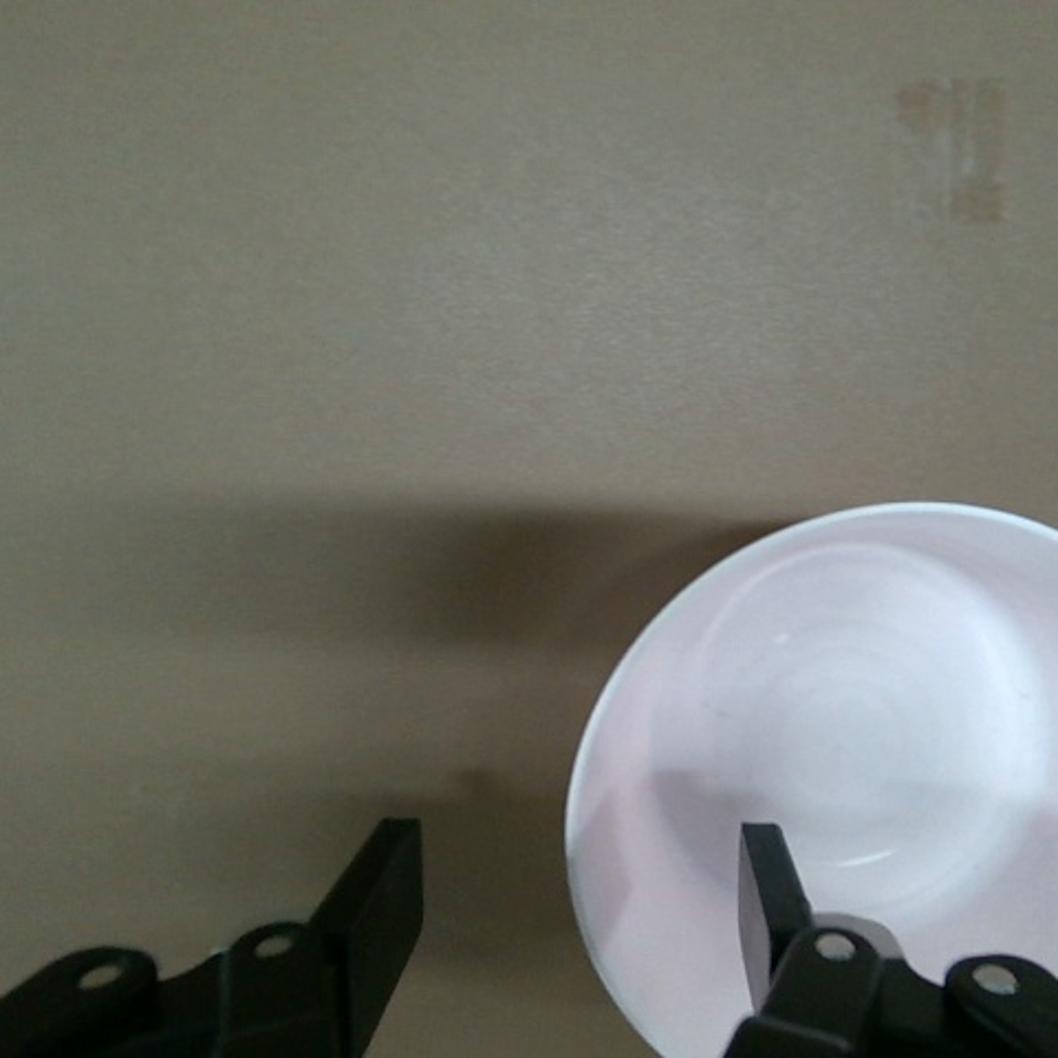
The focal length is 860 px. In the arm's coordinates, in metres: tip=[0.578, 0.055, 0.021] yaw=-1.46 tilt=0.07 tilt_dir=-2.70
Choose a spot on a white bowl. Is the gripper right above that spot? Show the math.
White bowl: pixel (970, 721)
Where the gripper would land: (579, 861)
Offset right in the image ≈ 0.088 m
Offset up in the image ≈ 0.014 m
Image right, in the arm's axes = (cos(yaw), sin(yaw)) = (cos(-1.46), sin(-1.46)) = (0.111, -0.994)
Image up, in the arm's axes = (-sin(yaw), cos(yaw)) = (0.994, 0.111)
Move = offset right * image right + offset up * image up = 0.088 * (0.111, -0.994) + 0.014 * (0.994, 0.111) = (0.024, -0.086) m
New position = tip + move = (0.578, 0.055) + (0.024, -0.086) = (0.602, -0.031) m
Distance to move = sqrt(0.024^2 + (-0.086)^2) = 0.089 m
Lined up (within 0.02 m)? 0.089 >= 0.02, so no
